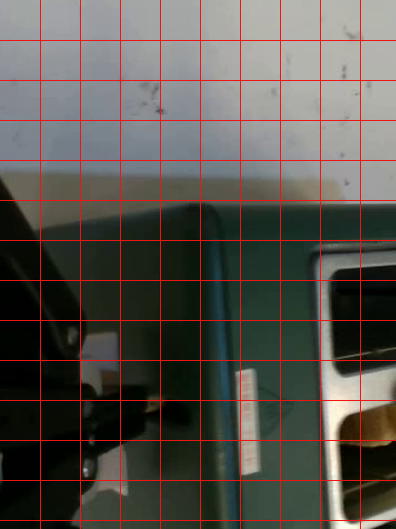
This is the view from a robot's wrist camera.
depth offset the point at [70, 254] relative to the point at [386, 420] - 0.04 m
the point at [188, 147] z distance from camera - 0.37 m
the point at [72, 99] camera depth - 0.34 m
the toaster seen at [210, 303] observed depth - 0.19 m
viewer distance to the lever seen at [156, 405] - 0.21 m
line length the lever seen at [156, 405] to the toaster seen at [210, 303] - 0.04 m
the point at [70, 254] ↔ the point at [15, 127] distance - 0.09 m
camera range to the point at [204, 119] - 0.38 m
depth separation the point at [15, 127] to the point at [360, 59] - 0.13 m
